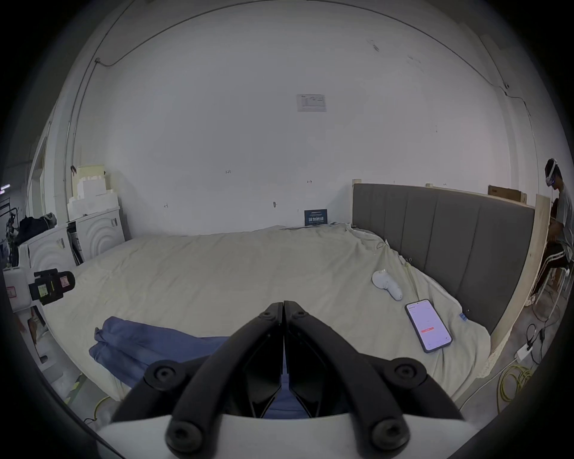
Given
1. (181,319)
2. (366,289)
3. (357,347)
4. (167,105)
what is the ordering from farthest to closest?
(167,105), (366,289), (181,319), (357,347)

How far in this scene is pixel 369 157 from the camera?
45.81 inches

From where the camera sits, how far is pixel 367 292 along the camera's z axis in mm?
447

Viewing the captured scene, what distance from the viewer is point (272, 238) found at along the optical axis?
101.3 cm

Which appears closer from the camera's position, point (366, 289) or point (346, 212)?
point (366, 289)

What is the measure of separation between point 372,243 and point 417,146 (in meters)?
1.194

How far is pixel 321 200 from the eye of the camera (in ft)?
4.139

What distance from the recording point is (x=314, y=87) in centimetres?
101.8

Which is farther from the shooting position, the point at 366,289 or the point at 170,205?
the point at 170,205

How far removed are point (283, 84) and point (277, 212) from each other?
1041 mm

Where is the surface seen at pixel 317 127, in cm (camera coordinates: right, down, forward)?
(22.4, -76.5, 111.4)

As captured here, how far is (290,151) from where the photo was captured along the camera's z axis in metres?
1.166

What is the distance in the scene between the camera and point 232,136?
112.3cm

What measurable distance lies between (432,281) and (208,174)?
1.456 meters

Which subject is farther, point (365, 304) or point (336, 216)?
point (336, 216)

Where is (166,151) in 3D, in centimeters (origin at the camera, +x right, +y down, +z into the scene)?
(-104.7, -67.5, 112.7)

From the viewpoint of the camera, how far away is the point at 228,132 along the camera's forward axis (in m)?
1.115

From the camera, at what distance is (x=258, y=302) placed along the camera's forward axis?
0.459 m

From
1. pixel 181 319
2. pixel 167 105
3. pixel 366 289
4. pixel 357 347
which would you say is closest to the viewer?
pixel 357 347

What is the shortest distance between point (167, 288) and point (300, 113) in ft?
4.437

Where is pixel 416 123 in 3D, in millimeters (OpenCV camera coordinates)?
(1184, -978, 1053)

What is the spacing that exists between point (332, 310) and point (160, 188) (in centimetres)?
159.3

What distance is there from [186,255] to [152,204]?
917mm
